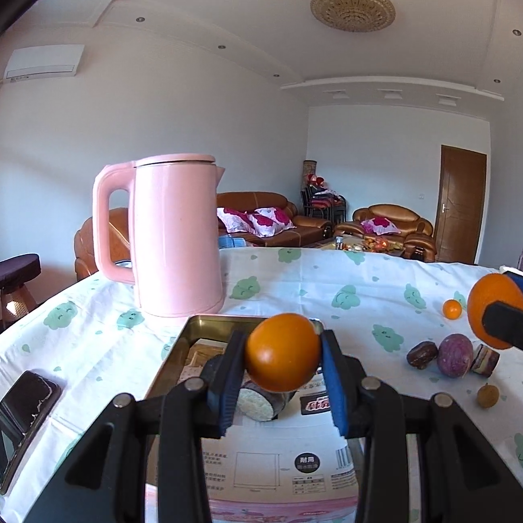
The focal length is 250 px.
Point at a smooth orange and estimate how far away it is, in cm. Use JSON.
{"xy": [284, 347], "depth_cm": 10.1}
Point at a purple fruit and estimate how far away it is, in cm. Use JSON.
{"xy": [454, 356], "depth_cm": 21.2}
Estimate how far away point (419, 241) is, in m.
3.057
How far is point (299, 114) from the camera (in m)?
4.010
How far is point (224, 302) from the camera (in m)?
0.396
